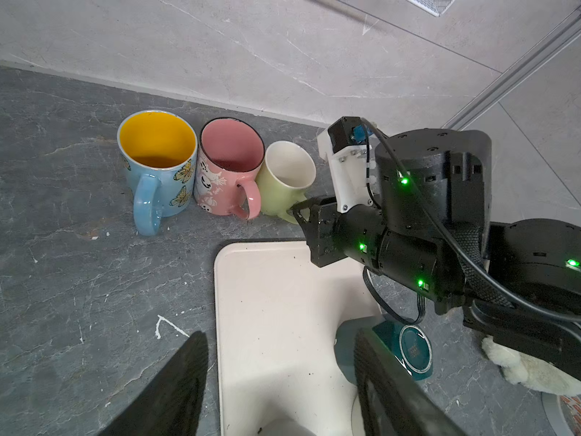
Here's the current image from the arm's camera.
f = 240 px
Give the 3D distance separating the spot at pixel (168,382) and the spot at pixel (104,323). (in cm) Roughly is fine.
=> Around 29 cm.
For this image, determine the depth of the spot at pixel (144,393). (in cm) Roughly is fine.
=> Around 6 cm.
What's the depth of the spot at pixel (104,323) in this frame in cm? Roughly is fine.
=> Around 28 cm.
If I drew a straight line from the spot at pixel (259,16) to the spot at pixel (109,44), how long would it be in cm? Roughly is fine.
=> Around 26 cm.
What's the camera depth reading for the spot at pixel (168,382) in cm? Roughly is fine.
=> Around 7 cm.
So how far away from us is the spot at pixel (109,44) in this picture in cm? Roughly is fine.
=> Around 39 cm.
I need the actual distance from the spot at pixel (144,393) to the spot at pixel (569,345), not the on-screen one. (in cm) Roughly is fine.
=> Around 21 cm.
nearer the camera? the spot at pixel (569,345) or the spot at pixel (259,16)
=> The spot at pixel (569,345).
